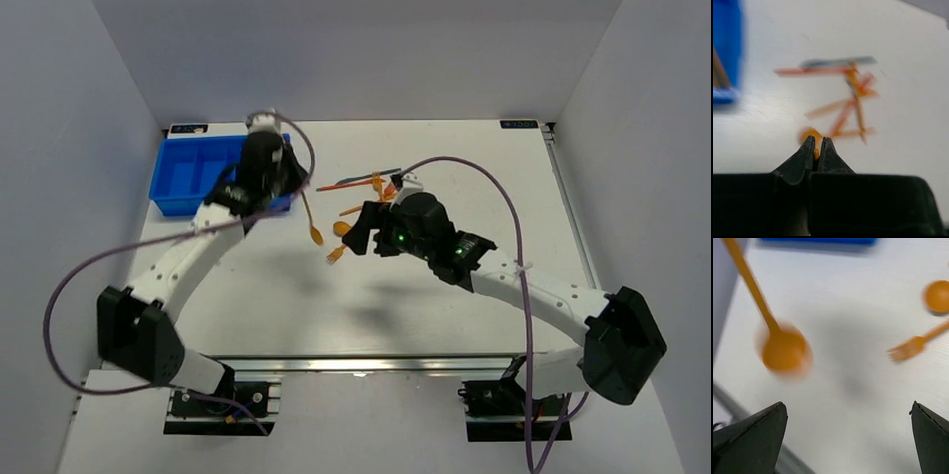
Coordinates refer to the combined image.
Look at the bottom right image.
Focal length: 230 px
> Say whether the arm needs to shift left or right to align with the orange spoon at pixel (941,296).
Right, that's it.
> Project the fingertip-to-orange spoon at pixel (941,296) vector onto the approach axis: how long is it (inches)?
The orange spoon at pixel (941,296) is 7.2in ahead.
